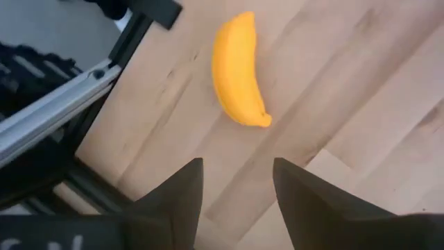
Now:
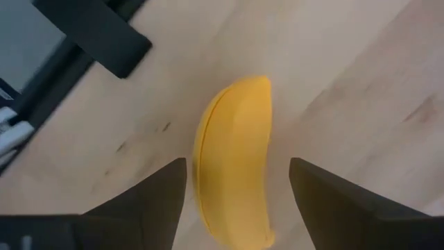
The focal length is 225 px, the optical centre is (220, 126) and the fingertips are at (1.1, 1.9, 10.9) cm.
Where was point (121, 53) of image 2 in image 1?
[166, 14]
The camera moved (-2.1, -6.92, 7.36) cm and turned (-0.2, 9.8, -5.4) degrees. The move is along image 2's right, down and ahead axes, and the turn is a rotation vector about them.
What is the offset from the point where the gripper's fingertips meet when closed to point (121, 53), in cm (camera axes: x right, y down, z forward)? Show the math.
Match in image 1: (166, 14)
Lens distortion: small
With the camera's turn undone = (166, 14) rotated by (0.2, -9.8, 5.4) degrees = (135, 0)
Disparity in y = 0 − 53 = -53 px
Pixels from centre = 0 − 126 = -126 px
Depth = (focal length × move down − pixels from centre × move ahead) ÷ disparity = (225 × (-6.92) − (-126) × 7.36) ÷ (-53) = (-1557 − (-927.36)) ÷ (-53) = -629.64 ÷ (-53) = 11.9 cm
Right of the camera = (x − centre x) × depth ÷ focal length = (121 − 220) × 11.9 ÷ 225 = -5.2 cm
Down from the camera = (y − centre y) × depth ÷ focal length = (53 − 126) × 11.9 ÷ 225 = -3.9 cm
Offset = (right, down, depth) − fingertips = (-5.2, -3.9, 11.9) − (1.1, 1.9, 10.9) = (-6.3, -5.8, 1.0) cm
Between the fingers? no
